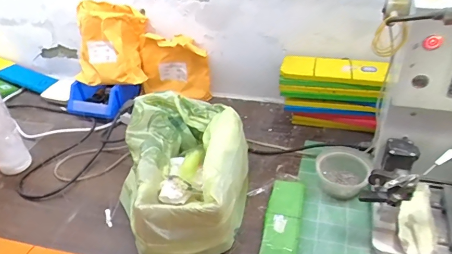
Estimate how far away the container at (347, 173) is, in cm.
68.1
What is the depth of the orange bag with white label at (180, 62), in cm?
91.0
